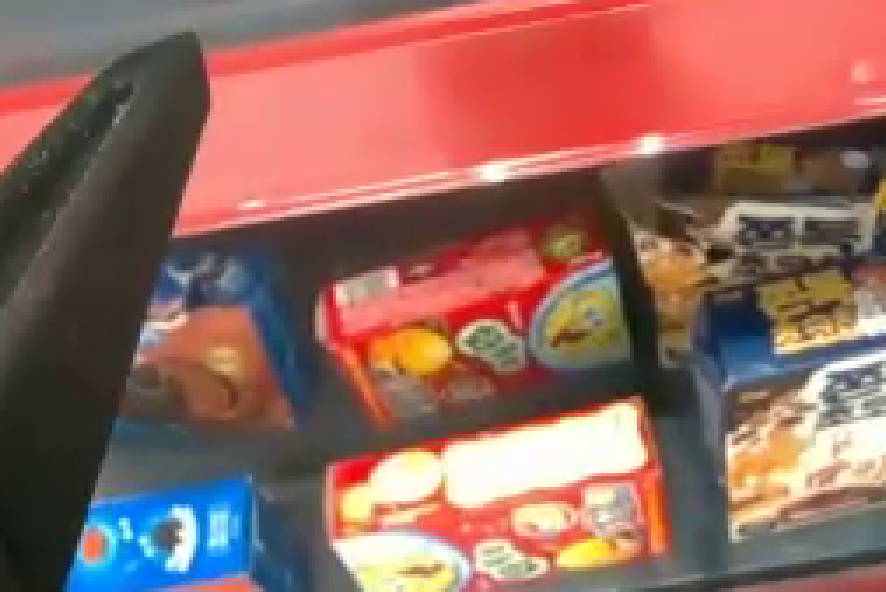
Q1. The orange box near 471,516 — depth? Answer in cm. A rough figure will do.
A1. 50 cm

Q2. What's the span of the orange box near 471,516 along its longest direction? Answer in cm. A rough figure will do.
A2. 14 cm

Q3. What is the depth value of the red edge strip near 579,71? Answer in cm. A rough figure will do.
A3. 26 cm

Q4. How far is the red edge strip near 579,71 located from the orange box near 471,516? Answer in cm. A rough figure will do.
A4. 30 cm

